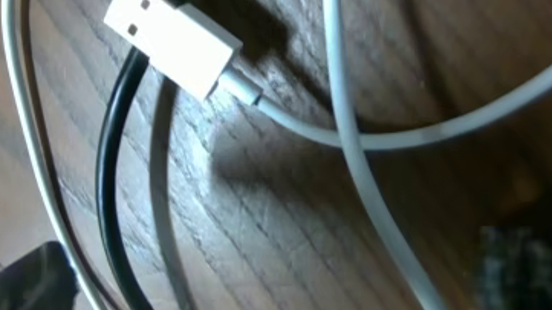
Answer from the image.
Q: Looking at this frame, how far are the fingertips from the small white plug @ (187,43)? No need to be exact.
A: Something like 5 centimeters.
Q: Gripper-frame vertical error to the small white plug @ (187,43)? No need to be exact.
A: Move the gripper 4 centimeters up.
